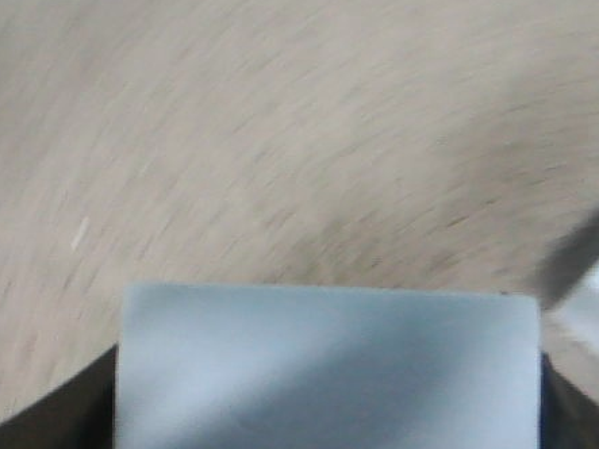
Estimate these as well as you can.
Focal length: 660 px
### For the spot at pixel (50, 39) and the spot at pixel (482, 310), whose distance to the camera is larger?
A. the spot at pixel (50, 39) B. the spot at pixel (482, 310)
A

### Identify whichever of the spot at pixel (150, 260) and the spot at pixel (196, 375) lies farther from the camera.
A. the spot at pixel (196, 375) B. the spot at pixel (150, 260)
B

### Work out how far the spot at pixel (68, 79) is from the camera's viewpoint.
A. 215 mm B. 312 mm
B

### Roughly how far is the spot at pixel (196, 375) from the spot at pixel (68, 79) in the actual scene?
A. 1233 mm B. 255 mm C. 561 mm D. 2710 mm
B

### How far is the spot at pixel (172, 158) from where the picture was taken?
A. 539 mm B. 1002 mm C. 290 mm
C

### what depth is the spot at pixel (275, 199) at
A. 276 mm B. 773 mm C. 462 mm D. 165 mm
A

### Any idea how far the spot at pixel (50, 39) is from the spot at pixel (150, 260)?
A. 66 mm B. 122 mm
B

